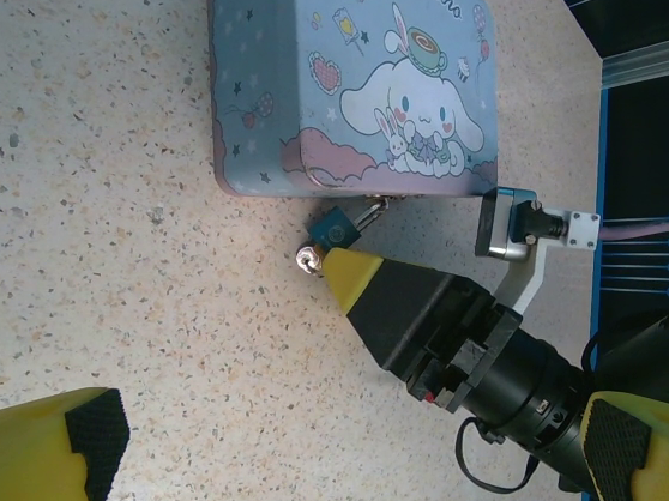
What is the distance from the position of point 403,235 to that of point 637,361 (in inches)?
7.20

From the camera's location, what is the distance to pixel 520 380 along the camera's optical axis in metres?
0.24

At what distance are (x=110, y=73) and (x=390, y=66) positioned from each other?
0.13m

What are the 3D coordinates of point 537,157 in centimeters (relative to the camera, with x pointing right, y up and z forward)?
(23.9, 10.9, 54.0)

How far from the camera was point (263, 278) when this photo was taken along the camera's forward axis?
269 mm

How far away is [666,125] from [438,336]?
699 mm

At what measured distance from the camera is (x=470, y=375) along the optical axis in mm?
223

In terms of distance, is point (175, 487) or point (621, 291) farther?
point (621, 291)

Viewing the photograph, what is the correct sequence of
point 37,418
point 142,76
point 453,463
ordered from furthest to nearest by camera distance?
point 453,463 > point 142,76 > point 37,418

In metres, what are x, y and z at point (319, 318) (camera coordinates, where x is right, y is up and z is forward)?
(-0.009, -0.043, 0.299)

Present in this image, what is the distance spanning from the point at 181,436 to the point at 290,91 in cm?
17.4

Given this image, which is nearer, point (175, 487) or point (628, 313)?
point (175, 487)

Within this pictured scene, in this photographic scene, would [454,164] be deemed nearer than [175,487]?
No

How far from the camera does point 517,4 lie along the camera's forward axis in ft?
1.67

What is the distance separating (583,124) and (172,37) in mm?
617

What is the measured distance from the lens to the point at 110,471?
0.301ft

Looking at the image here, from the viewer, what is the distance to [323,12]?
20.0 centimetres

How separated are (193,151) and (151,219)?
0.04m

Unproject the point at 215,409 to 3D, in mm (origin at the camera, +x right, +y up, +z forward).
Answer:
(-63, -83, 247)

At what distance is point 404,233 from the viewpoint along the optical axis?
0.36 meters

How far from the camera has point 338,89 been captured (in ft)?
0.68

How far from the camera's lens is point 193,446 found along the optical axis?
0.24 m

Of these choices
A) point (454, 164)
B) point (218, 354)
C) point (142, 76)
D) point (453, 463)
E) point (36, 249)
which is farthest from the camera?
point (453, 463)
